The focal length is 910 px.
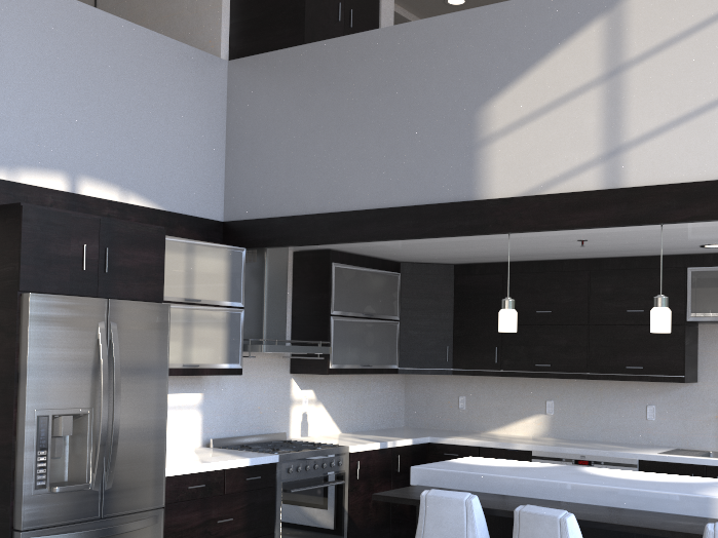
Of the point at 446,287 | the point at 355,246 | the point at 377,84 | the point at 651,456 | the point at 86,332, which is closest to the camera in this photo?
the point at 86,332

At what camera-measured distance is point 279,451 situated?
6021 millimetres

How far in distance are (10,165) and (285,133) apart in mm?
1734

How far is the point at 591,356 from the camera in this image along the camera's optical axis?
669 cm

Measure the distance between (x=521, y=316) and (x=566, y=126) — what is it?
2500mm

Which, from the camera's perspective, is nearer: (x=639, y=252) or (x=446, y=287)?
(x=639, y=252)

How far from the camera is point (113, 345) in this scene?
15.0 ft

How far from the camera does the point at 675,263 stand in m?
6.39

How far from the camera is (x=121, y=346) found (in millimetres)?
4649

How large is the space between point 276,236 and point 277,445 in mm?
1413

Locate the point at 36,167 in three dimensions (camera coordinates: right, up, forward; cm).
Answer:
(-175, 55, 510)

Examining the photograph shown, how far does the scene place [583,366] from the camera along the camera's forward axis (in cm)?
672

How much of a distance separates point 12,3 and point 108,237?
1413 millimetres

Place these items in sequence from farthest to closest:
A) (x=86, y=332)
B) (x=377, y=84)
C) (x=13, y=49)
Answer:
(x=377, y=84)
(x=13, y=49)
(x=86, y=332)

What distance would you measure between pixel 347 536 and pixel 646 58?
3638 mm

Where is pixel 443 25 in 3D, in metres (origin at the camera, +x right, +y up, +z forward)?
(0.49, 1.41, 5.36)

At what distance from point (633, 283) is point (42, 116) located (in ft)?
13.4

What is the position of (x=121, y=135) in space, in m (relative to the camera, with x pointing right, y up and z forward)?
(-1.41, 0.80, 5.59)

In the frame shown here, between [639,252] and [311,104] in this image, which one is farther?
[639,252]

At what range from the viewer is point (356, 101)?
223 inches

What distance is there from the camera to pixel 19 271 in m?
4.30

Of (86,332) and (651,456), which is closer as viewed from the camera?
(86,332)

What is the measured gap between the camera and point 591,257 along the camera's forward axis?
673 centimetres
